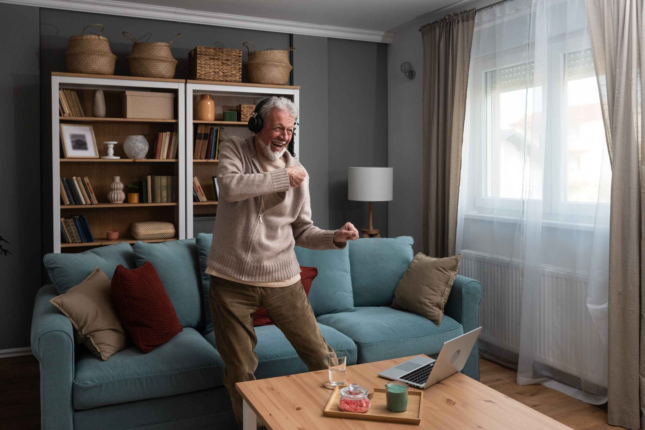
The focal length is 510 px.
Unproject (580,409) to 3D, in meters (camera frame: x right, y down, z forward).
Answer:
(1.40, 1.06, 2.79)

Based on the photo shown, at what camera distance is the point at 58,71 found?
3758 mm

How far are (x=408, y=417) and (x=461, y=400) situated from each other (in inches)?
9.9

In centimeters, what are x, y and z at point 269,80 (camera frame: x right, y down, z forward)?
(-42, -106, 407)

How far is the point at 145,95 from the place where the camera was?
3785 millimetres

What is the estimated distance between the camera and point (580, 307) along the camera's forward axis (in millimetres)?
2932

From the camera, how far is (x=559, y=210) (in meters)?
3.07

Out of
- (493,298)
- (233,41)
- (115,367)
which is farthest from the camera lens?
(233,41)

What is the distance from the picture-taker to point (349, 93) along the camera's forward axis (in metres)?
4.77

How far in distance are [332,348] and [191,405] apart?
2.14 ft

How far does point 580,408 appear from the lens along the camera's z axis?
2805 millimetres

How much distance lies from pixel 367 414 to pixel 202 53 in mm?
3130

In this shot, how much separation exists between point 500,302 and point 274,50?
252cm

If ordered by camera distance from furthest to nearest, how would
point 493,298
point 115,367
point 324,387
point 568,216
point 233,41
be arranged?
1. point 233,41
2. point 493,298
3. point 568,216
4. point 115,367
5. point 324,387

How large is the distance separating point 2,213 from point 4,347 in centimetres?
97

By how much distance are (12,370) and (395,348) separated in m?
2.57

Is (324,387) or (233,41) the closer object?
(324,387)

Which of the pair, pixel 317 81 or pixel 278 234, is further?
pixel 317 81

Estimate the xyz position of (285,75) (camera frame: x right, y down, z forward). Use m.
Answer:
(-0.30, -1.12, 4.14)

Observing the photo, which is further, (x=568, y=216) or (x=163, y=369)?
(x=568, y=216)

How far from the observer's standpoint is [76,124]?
12.2 feet

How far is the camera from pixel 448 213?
385 cm

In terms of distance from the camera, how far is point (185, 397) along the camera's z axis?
221 centimetres
